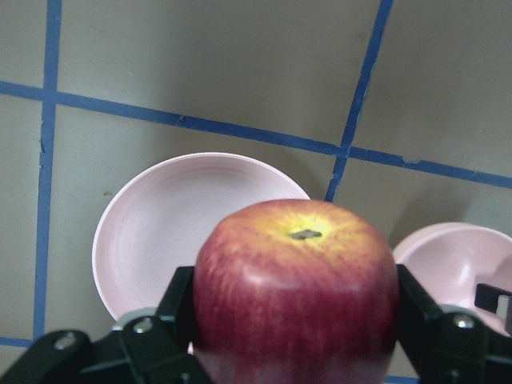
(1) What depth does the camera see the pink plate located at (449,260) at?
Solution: 35.3 centimeters
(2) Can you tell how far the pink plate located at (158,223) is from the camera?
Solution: 31.9 centimeters
